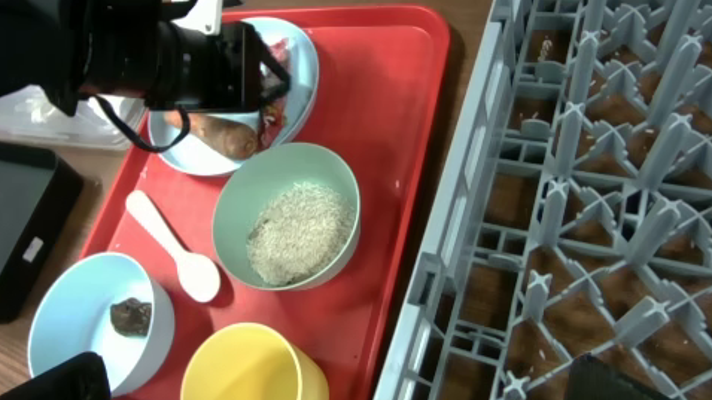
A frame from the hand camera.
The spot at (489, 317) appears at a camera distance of 33 cm.
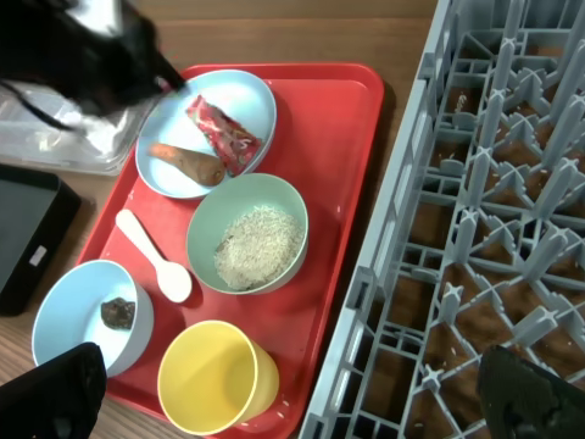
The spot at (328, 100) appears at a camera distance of 45 cm.
